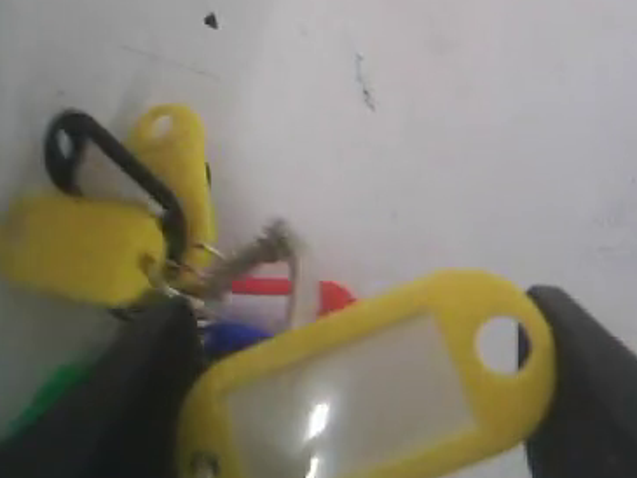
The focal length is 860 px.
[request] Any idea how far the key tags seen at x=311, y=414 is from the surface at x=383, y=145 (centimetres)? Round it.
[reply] roughly 16 centimetres
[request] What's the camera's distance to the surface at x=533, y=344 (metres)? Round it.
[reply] About 0.10 metres.
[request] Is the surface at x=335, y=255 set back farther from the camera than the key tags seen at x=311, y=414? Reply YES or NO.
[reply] YES.
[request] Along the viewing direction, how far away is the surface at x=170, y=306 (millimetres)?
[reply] I'd estimate 117 millimetres.
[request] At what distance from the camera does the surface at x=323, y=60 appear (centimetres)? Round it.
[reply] The camera is 25 centimetres from the surface at x=323, y=60.
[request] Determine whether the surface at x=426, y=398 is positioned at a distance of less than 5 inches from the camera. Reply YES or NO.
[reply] YES.
